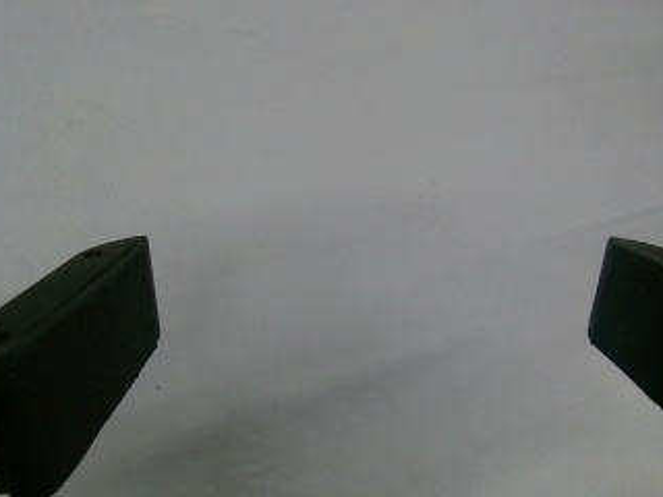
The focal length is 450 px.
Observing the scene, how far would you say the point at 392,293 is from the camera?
0.489ft

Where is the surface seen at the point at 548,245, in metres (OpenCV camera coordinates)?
(0.084, -0.001, 0.171)

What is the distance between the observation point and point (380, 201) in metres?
0.166

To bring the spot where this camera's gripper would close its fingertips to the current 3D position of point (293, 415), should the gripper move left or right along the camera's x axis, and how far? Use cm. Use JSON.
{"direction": "left", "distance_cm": 2.4}

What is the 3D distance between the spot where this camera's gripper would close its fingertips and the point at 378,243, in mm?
46

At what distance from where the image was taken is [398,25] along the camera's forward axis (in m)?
0.222

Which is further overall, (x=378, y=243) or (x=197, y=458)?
(x=378, y=243)

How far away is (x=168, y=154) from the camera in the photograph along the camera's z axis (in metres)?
0.159

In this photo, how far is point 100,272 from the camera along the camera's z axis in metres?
0.072

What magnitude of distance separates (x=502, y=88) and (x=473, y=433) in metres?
0.162

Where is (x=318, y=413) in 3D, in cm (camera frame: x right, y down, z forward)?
(-0.4, 4.7, 12.7)

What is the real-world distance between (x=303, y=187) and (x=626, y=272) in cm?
10.7

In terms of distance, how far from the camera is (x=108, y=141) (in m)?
0.157

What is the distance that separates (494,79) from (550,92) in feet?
0.099

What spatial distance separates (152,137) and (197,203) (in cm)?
3.2

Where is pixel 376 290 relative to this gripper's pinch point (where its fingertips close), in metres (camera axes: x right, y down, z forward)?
(0.001, 0.008, 0.036)

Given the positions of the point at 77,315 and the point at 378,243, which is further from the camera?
the point at 378,243

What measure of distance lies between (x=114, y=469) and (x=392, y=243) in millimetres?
105

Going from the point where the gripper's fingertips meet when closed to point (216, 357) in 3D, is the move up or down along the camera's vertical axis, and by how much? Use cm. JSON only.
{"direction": "down", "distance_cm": 2.5}

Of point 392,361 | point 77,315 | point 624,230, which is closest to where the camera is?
point 77,315

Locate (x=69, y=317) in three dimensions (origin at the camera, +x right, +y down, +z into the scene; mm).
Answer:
(-37, 10, 63)

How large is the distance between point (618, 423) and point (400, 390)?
73 millimetres

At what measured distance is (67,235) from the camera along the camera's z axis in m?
0.139

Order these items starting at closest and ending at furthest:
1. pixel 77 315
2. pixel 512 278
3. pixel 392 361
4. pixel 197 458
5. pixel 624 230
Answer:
pixel 77 315, pixel 197 458, pixel 392 361, pixel 512 278, pixel 624 230

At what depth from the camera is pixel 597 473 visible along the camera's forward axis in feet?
0.431

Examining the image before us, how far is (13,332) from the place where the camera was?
5.8 cm

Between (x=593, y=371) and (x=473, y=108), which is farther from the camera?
(x=473, y=108)
